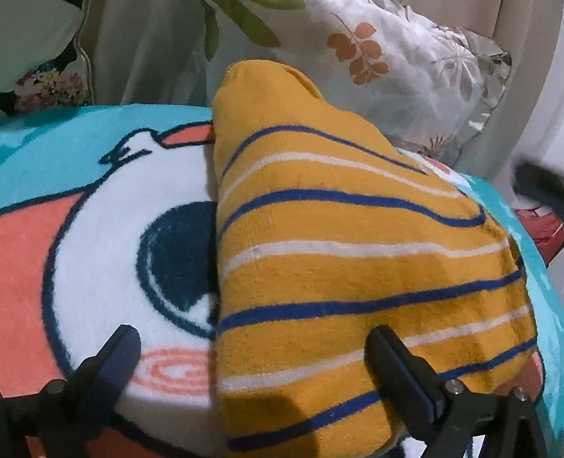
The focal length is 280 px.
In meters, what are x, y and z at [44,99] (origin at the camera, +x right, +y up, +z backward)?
(-0.252, 0.150, -0.190)

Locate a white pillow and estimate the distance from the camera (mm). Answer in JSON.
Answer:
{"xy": [384, 50], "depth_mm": 253}

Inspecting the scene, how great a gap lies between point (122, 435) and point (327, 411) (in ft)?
0.259

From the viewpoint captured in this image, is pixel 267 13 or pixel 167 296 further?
pixel 267 13

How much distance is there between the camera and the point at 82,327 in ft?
0.305

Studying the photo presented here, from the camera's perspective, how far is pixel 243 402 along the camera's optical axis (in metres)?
0.076

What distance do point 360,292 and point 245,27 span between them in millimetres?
271

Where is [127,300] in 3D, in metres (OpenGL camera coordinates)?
(-0.072, -0.033, -0.111)

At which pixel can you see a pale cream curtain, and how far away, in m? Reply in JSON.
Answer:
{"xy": [150, 37], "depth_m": 0.236}

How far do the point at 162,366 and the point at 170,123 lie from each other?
0.716 ft

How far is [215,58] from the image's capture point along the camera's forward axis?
25.4cm

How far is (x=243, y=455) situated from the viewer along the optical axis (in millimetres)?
71

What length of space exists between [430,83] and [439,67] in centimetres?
3.0

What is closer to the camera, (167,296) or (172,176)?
(167,296)

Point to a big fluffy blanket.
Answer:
[11,179]

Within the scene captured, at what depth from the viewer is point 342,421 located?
7.2cm

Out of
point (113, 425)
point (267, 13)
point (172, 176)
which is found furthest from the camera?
point (267, 13)

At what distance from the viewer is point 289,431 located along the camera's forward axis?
69 millimetres

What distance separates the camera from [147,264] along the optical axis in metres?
0.127

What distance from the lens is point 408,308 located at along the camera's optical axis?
0.332 feet
